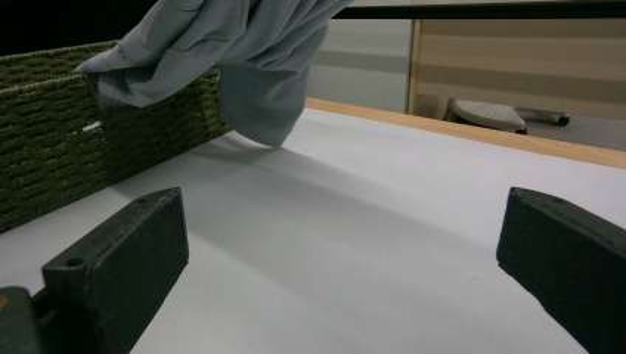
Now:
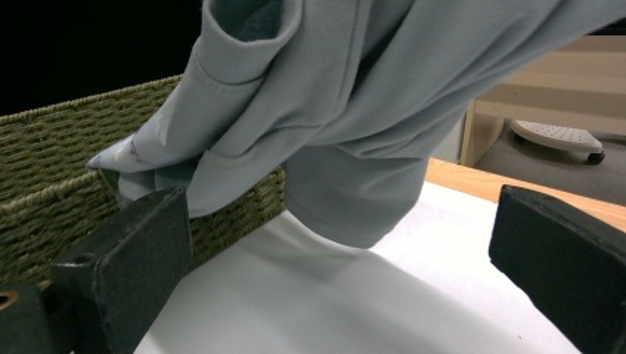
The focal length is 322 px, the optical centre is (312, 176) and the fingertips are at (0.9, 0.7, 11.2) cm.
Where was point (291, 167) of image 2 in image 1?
[222, 85]
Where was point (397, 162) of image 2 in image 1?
[285, 75]
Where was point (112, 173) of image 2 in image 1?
[93, 76]
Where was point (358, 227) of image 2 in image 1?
[268, 128]
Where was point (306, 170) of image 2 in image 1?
[232, 86]
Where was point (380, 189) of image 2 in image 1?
[279, 98]
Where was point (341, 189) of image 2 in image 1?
[255, 99]
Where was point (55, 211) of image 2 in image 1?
[54, 97]
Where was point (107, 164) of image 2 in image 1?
[95, 64]
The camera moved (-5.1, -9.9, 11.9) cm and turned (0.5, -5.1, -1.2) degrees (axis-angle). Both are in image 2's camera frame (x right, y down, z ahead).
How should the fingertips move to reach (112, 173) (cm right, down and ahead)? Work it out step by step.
Match in image 1: (93, 76)
Lens distortion: small
Corrected for the turn = (93, 76) rotated by (-0.5, 5.1, 1.2) degrees = (135, 80)
Disparity in y = 80 - 173 = -93 px
Pixels from centre = 80 - 176 = -96 px
Depth = (focal length · move down - pixels from centre · move ahead) / disparity = (322 · (-9.9) - (-96) · 11.9) / (-93) = (-3187.8 - (-1142.4)) / (-93) = -2045.4 / (-93) = 22.0 cm
Right of the camera = (x - centre x) · depth / focal length = (112 - 312) · 22.0 / 322 = -13.7 cm
Down from the camera = (y - centre y) · depth / focal length = (173 - 176) · 22.0 / 322 = -0.2 cm
Offset = (right, down, depth) - fingertips = (-13.7, -0.2, 22.0) - (0.9, 0.7, 11.2) = (-14.6, -0.9, 10.8) cm
Between the fingers? no
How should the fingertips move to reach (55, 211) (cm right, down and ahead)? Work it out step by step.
Match in image 1: (54, 97)
Lens distortion: small
Corrected for the turn = (54, 97) rotated by (-0.5, 5.1, 1.2) degrees = (100, 100)
Disparity in y = 100 - 211 = -111 px
Pixels from centre = 100 - 176 = -76 px
Depth = (focal length · move down - pixels from centre · move ahead) / disparity = (322 · (-9.9) - (-76) · 11.9) / (-111) = (-3187.8 - (-904.4)) / (-111) = -2283.4 / (-111) = 20.6 cm
Right of the camera ≈ -16.6 cm
Down from the camera ≈ 2.3 cm
Offset = (right, down, depth) - fingertips = (-16.6, 2.3, 20.6) - (0.9, 0.7, 11.2) = (-17.5, 1.6, 9.4) cm
Between the fingers? no
